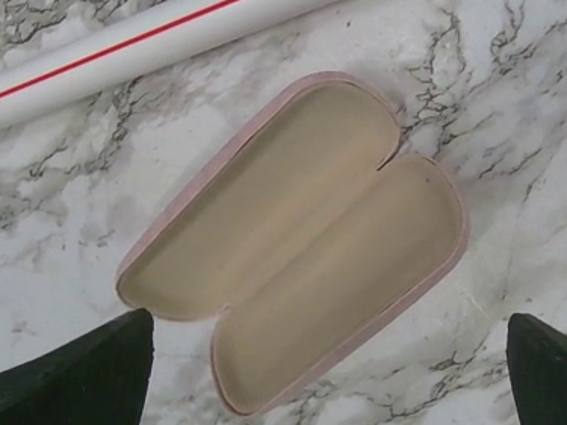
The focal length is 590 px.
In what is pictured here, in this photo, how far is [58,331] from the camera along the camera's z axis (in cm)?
37.4

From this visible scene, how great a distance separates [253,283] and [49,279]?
0.428 feet

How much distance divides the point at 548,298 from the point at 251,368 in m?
0.154

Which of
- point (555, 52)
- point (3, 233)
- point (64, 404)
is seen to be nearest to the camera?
point (64, 404)

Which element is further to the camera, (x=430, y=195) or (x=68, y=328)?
(x=68, y=328)

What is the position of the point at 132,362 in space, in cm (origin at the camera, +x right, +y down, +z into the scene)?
(-3.4, 3.4, 13.6)

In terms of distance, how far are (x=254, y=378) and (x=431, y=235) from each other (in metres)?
0.119

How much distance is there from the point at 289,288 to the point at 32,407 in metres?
0.218

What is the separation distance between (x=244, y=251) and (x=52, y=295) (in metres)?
0.131

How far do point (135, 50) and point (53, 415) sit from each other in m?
0.206

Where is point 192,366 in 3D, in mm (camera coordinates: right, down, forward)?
(-52, 90, 347)

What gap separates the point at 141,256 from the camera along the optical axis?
28.5 centimetres

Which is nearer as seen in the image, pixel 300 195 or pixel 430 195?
pixel 430 195

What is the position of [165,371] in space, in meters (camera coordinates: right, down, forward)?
(-0.069, 0.094, 0.354)

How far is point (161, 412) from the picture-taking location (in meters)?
0.363

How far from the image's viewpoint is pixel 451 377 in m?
0.293

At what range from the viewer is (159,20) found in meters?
0.269

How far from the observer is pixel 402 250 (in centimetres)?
27.5

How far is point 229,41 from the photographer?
0.291 m

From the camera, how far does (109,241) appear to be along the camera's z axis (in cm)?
34.3

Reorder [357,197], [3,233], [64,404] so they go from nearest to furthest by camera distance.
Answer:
[64,404]
[357,197]
[3,233]

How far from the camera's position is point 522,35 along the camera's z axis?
0.802 feet

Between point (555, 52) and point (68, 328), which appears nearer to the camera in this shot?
point (555, 52)
